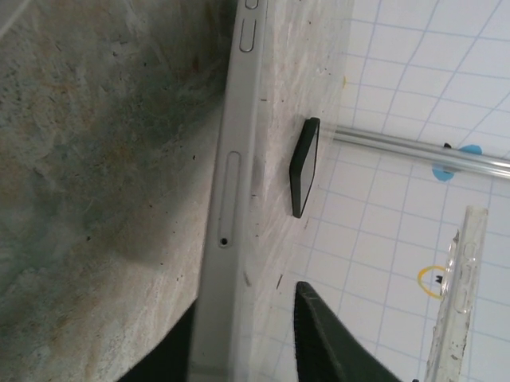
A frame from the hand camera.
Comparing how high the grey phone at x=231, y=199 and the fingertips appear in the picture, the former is higher.
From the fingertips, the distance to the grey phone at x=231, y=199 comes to 0.039 metres.
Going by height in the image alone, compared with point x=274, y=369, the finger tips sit higher.
